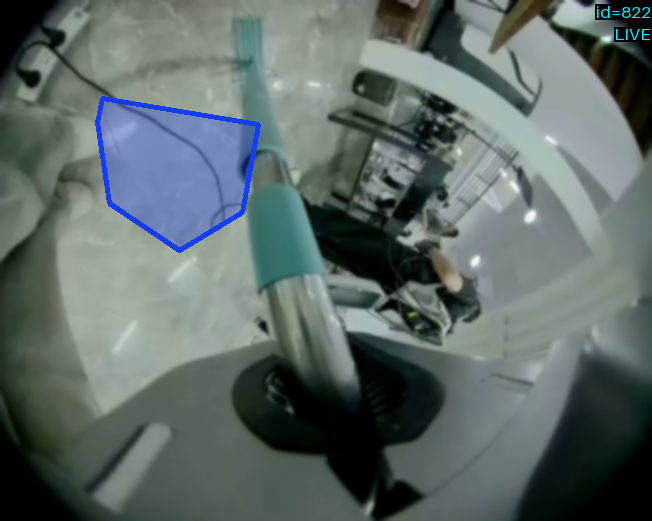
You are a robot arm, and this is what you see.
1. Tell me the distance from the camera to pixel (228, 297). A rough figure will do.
As far as I can tell, pixel (228, 297) is 42 inches from the camera.
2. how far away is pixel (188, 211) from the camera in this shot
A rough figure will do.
From the viewpoint of this photo, pixel (188, 211) is 20 inches away.
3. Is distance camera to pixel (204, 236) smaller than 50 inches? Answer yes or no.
yes
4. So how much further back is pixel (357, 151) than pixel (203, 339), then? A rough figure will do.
The difference in camera distance, pixel (357, 151) minus pixel (203, 339), is 13 inches.
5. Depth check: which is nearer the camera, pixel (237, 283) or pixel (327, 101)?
Weighing pixel (237, 283) against pixel (327, 101) for camera distance, the nearer is pixel (327, 101).
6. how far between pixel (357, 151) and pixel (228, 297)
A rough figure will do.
Between pixel (357, 151) and pixel (228, 297), the distance is 65 inches.
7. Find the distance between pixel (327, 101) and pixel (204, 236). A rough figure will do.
The straight-line distance between pixel (327, 101) and pixel (204, 236) is 40 inches.
